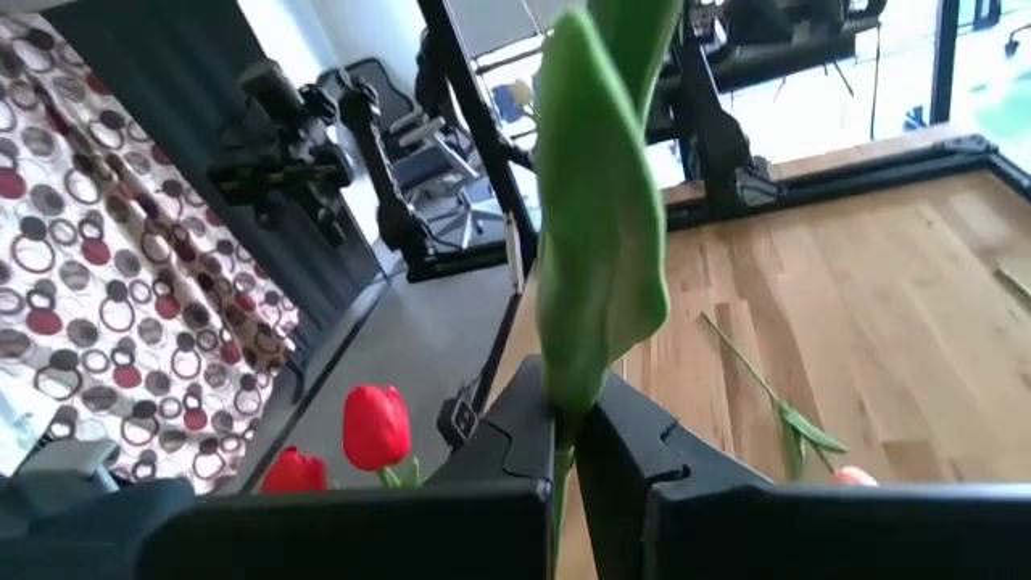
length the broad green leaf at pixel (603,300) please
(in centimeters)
4.9cm
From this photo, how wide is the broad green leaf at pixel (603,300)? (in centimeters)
1.7cm
